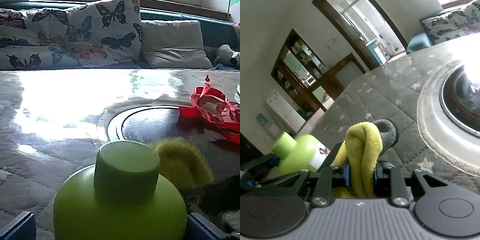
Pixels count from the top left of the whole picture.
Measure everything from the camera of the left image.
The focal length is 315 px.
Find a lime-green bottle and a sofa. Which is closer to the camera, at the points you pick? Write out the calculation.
Lime-green bottle: at (118, 224), depth ≈ 10.8 cm
Sofa: at (68, 35), depth ≈ 182.3 cm
Depths: 10.8 < 182.3
Answer: lime-green bottle
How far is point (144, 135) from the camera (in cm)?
42.8
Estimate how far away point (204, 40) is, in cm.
242.0
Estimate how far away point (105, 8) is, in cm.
191.0
